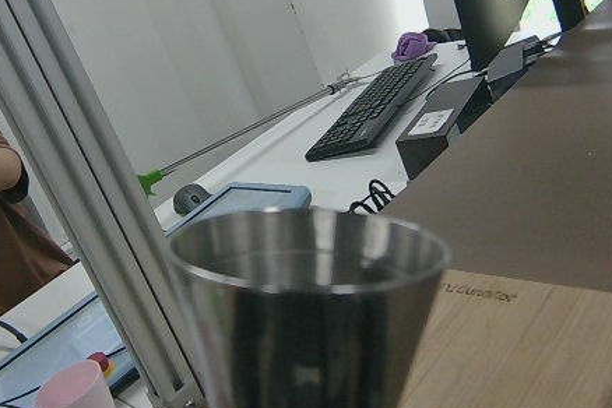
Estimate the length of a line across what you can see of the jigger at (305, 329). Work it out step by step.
Physical span ~ 3.4 cm
Endpoints: (190, 329), (422, 329)
Span in pixels = 422 - 190 = 232 px
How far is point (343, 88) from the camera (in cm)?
161.3
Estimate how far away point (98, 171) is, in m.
0.49
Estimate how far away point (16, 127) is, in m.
0.47
